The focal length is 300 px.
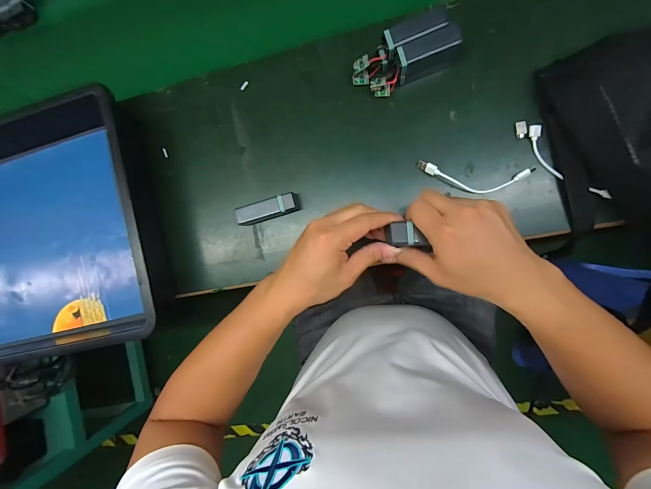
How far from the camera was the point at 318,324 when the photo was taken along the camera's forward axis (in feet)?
1.89

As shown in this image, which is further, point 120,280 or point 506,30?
point 120,280

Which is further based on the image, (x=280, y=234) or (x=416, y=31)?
(x=280, y=234)

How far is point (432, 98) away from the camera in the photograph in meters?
0.40

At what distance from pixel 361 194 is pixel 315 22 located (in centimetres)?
70.9

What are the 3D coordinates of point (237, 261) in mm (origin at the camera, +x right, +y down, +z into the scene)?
(-136, 27, 459)

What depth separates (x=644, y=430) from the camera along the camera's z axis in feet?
0.90

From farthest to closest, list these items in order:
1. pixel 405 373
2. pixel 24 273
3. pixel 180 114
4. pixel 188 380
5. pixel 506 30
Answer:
pixel 24 273
pixel 180 114
pixel 506 30
pixel 188 380
pixel 405 373

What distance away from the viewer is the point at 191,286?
471mm

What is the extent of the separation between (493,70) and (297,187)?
1.014 feet

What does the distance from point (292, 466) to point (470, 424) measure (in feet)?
0.46

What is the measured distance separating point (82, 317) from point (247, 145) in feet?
1.33

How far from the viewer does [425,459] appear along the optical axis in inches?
7.88

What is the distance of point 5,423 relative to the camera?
0.83 m

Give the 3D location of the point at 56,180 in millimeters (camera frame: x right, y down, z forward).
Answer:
(-459, -109, 506)

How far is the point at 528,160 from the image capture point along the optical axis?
1.283ft

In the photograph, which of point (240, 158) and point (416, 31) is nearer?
point (416, 31)

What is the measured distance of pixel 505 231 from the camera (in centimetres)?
27.2

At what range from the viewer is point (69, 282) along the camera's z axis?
51.6cm

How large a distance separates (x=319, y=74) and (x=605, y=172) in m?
0.39

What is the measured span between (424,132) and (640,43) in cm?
21.9

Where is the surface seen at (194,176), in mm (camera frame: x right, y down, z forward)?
(-210, -109, 473)

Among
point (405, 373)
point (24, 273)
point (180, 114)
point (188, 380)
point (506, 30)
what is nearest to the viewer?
point (405, 373)
